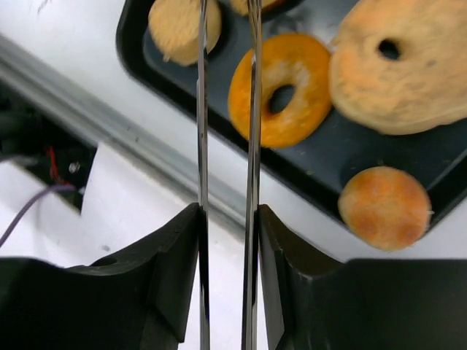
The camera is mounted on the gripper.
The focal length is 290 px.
1. I'm about to grab the doughnut at column 384, row 205. How wide is it?
Side to side, the width of the doughnut at column 384, row 205 is about 2.6 in.
